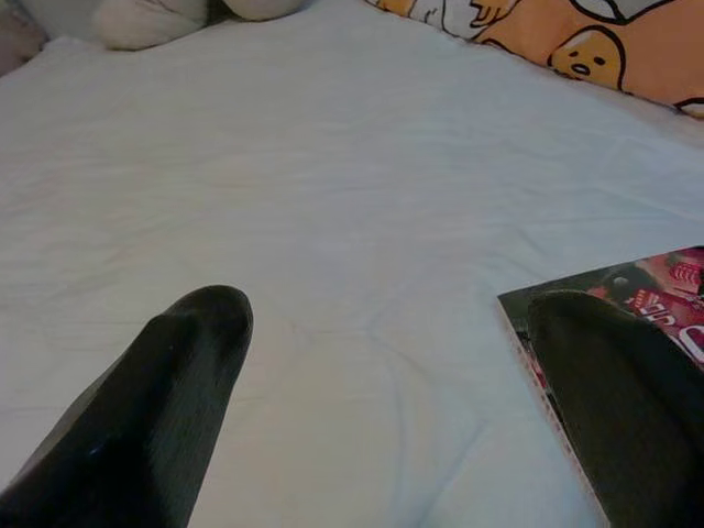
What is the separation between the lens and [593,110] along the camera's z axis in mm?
460

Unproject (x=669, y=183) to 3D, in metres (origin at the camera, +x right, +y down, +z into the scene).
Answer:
(0.254, -0.064, 0.355)

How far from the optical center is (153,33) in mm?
907

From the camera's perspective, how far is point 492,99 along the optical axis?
51.7 centimetres

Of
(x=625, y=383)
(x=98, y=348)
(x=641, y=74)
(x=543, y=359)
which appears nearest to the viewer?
(x=625, y=383)

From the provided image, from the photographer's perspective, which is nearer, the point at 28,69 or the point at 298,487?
the point at 298,487

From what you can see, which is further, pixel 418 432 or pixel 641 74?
pixel 641 74

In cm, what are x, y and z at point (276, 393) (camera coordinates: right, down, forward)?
(-5.0, 8.2, 27.5)

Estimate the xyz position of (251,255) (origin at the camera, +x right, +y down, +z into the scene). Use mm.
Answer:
(-89, -5, 376)

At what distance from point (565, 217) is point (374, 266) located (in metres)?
0.156

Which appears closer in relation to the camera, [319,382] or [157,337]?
[157,337]

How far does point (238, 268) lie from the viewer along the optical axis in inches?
14.44

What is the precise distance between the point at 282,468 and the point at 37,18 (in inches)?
51.97

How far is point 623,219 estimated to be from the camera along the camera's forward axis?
33.2cm

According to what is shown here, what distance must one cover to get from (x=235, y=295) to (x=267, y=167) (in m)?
0.404

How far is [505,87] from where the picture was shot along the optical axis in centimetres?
53.5

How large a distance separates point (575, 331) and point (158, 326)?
0.076 m

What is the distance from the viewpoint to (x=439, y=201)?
38.9 centimetres

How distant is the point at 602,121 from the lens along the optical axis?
0.441 meters

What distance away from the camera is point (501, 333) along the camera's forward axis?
0.277 metres

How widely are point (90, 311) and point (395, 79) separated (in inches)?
18.49

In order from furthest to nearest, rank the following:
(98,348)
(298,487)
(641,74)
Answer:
(641,74), (98,348), (298,487)

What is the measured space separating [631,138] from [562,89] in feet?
0.415
